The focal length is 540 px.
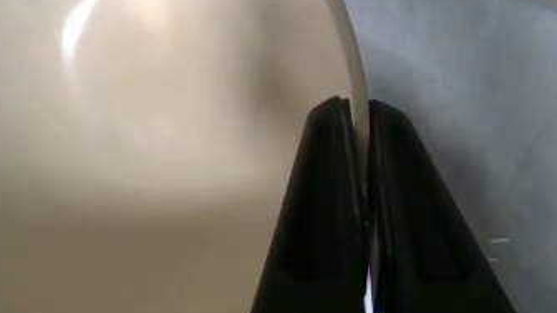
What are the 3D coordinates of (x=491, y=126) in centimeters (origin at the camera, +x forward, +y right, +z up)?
(58.5, 23.5, 3.3)

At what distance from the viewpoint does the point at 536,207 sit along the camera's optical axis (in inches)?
22.56

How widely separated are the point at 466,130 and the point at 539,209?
0.115m

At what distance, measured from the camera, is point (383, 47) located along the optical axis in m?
0.622

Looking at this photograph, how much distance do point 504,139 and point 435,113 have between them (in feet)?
0.265

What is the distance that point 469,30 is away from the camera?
58.7 cm

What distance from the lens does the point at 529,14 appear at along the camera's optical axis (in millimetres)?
571

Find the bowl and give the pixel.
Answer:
(72,101)

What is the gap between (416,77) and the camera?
24.02 inches

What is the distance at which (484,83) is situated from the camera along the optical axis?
584 millimetres

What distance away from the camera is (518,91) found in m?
0.573

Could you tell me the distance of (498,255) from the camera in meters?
0.592

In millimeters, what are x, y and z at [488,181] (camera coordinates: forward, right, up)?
(590, 232, -27)
